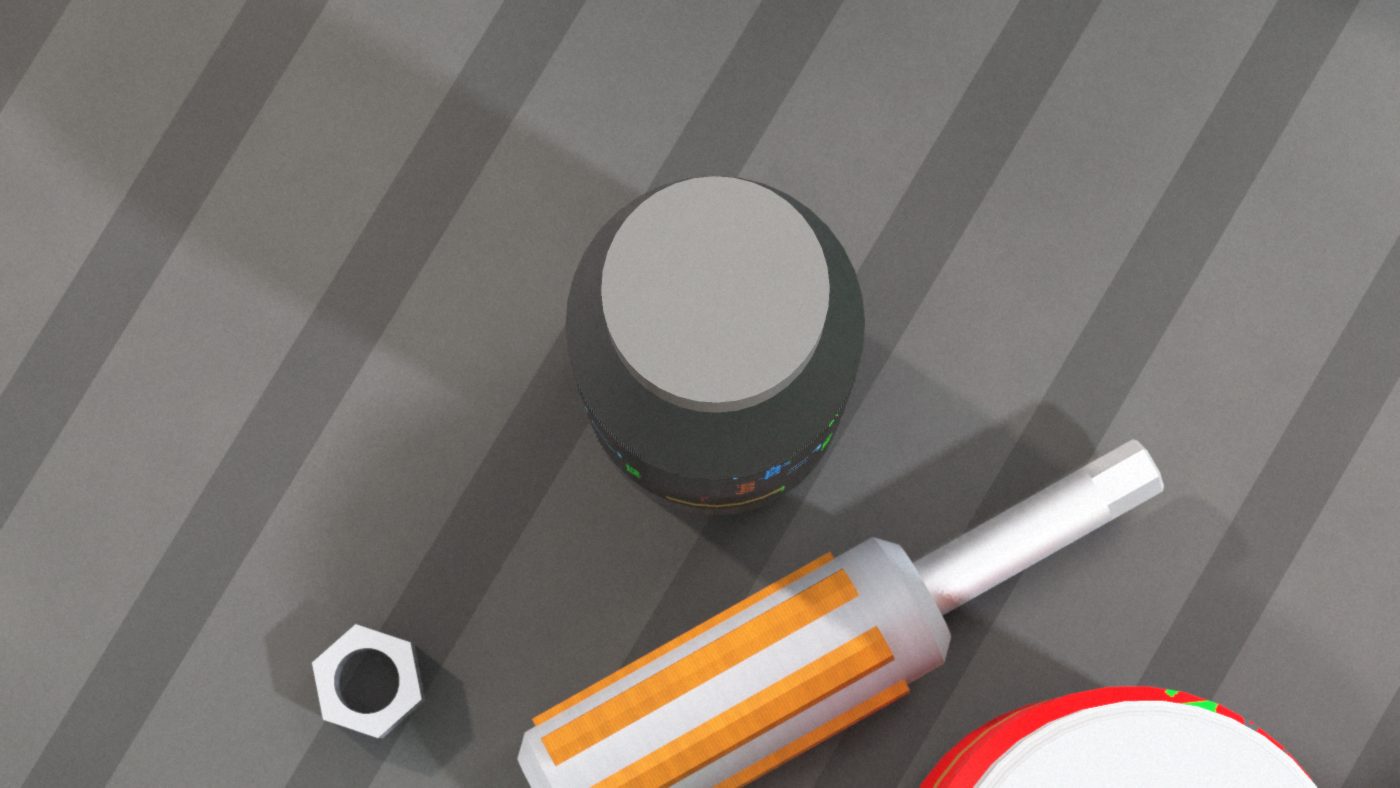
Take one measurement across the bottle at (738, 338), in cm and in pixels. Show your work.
Physical size ≈ 4.2 cm
Edges: (577, 384), (862, 303)
Size in the image = √((862 - 577)² + (384 - 303)²) = 296 px
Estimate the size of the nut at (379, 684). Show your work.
Physical size ≈ 1.9 cm
Edges: (312, 662), (424, 700)
Size in the image = √((424 - 312)² + (700 - 662)²) = 118 px
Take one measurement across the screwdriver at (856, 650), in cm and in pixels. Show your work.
Physical size ≈ 2.6 cm
Edges: (808, 564), (887, 704)
Size in the image = √((887 - 808)² + (704 - 564)²) = 161 px
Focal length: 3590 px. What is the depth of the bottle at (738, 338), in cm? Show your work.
Distance from the camera = focal length · physical size / size in the image = 3590 · 4.2 / 296 = 50.9 cm
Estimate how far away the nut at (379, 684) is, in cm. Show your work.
Distance from the camera = focal length · physical size / size in the image = 3590 · 1.9 / 118 = 57.8 cm
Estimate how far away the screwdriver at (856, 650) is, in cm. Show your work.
Distance from the camera = focal length · physical size / size in the image = 3590 · 2.6 / 161 = 58.0 cm
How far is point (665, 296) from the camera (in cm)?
47.2
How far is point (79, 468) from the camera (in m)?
0.588
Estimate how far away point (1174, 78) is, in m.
0.594
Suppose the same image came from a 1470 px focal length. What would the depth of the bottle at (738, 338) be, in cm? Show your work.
Distance from the camera = focal length · physical size / size in the image = 1470 · 4.2 / 296 = 20.9 cm
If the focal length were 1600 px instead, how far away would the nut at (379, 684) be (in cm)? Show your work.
Distance from the camera = focal length · physical size / size in the image = 1600 · 1.9 / 118 = 25.8 cm
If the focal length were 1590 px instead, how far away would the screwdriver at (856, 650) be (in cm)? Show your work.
Distance from the camera = focal length · physical size / size in the image = 1590 · 2.6 / 161 = 25.7 cm
